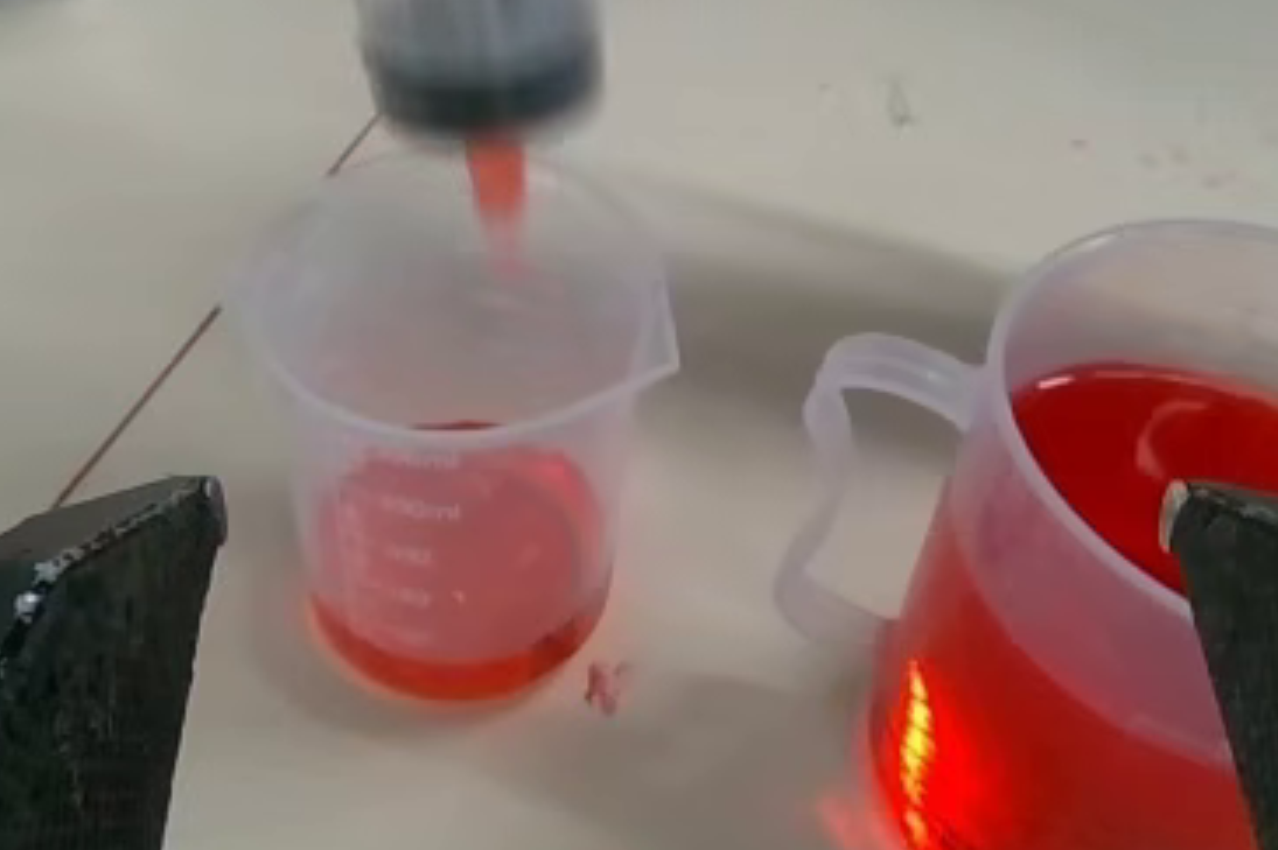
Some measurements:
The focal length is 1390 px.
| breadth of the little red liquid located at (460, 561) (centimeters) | 5.9 |
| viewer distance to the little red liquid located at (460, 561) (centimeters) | 26.3 |
